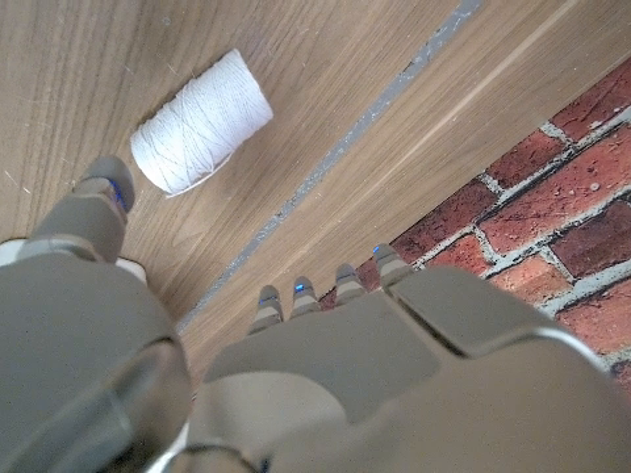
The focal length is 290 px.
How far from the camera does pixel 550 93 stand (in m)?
0.41

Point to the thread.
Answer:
[200,124]

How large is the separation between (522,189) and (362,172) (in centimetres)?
25.0

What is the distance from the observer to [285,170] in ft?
1.05

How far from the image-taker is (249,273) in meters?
0.46

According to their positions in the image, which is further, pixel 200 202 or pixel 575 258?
pixel 575 258

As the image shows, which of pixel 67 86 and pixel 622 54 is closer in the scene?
pixel 67 86

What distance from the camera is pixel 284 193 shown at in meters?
0.35

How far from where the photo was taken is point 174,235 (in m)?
0.33

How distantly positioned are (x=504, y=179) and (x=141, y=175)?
49.3 cm

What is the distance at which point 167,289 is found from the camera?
0.40 meters

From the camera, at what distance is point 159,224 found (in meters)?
0.30

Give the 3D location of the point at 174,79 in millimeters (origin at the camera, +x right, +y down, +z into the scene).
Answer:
(-105, -106, 207)

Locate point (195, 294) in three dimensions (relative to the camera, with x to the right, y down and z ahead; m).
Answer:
(-0.190, 0.084, 0.438)

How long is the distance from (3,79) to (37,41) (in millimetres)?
34

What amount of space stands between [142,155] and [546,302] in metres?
0.50

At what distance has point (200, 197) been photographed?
0.30 metres

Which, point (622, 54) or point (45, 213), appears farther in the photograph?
point (622, 54)
